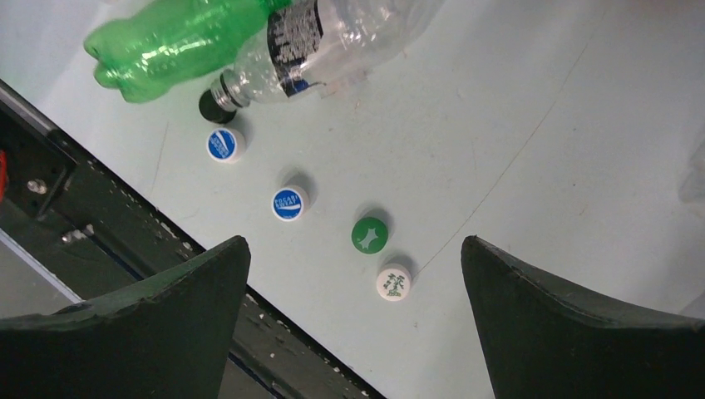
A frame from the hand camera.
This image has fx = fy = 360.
<question>Quick one: depth of the spot at pixel <96, 337>?
A) 0.139 metres
B) 0.029 metres
C) 0.064 metres
D) 0.013 metres</question>
<answer>C</answer>
<question>Quick one: depth of the spot at pixel <290, 319>?
A) 0.326 metres
B) 0.189 metres
C) 0.563 metres</question>
<answer>A</answer>
<question>Quick one: depth of the spot at pixel <445, 378>?
A) 0.311 metres
B) 0.591 metres
C) 1.125 metres</question>
<answer>A</answer>
<question>Quick one: depth of the spot at pixel <557, 325>?
A) 0.044 metres
B) 0.077 metres</question>
<answer>B</answer>
<question>Quick one: depth of the spot at pixel <258, 134>?
A) 0.312 metres
B) 0.167 metres
C) 0.090 metres</question>
<answer>A</answer>
<question>Quick one: depth of the spot at pixel <504, 33>?
A) 0.562 metres
B) 0.275 metres</question>
<answer>B</answer>
